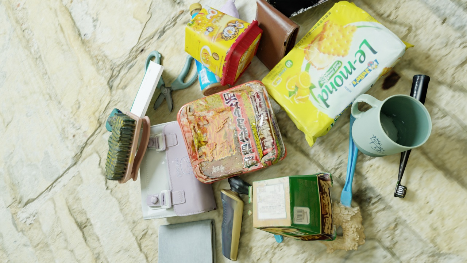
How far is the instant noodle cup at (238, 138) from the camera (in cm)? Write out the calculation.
Edge pixels: (186, 147), (275, 118)
Real span across the line of sight ≈ 18.5 cm
Span in pixels = √((275 − 186)² + (147 − 118)²) = 94 px
Focal length ≈ 330 px
Depth = focal length × real span ÷ span in pixels = 330 × 18.5 ÷ 94 = 64.9 cm
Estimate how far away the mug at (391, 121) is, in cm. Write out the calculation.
Edge pixels: (351, 126), (431, 126)
Real span across the line of sight ≈ 13.0 cm
Span in pixels = 431 − 351 = 80 px
Depth = focal length × real span ÷ span in pixels = 330 × 13.0 ÷ 80 = 53.6 cm
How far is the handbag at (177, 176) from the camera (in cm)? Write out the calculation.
Edge pixels: (176, 121), (176, 216)
Real span across the line of sight ≈ 20.2 cm
Span in pixels = 216 − 121 = 95 px
Depth = focal length × real span ÷ span in pixels = 330 × 20.2 ÷ 95 = 70.2 cm
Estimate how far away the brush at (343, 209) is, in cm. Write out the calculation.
Edge pixels: (354, 118), (326, 246)
Real span across the line of sight ≈ 23.3 cm
Span in pixels = √((354 − 326)² + (246 − 118)²) = 131 px
Depth = focal length × real span ÷ span in pixels = 330 × 23.3 ÷ 131 = 58.7 cm
